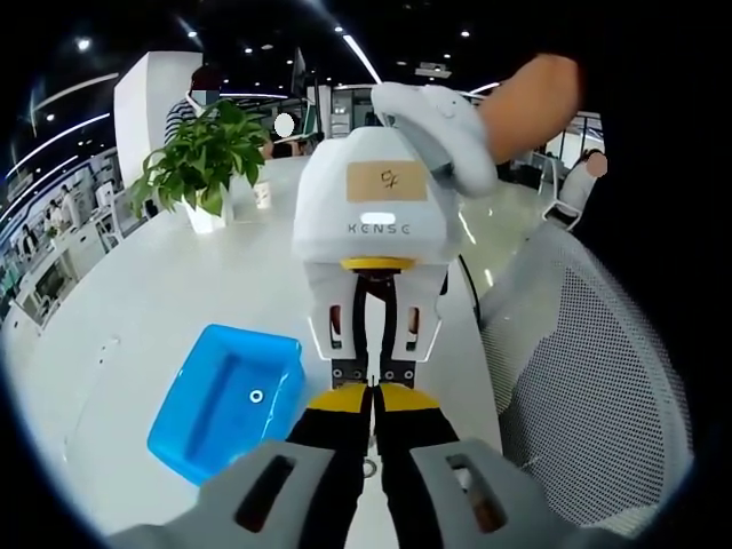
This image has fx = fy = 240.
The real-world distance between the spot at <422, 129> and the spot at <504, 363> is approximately 0.284 m.
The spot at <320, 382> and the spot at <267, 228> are 0.435 m apart.
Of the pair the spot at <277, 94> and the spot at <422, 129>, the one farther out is the spot at <277, 94>.
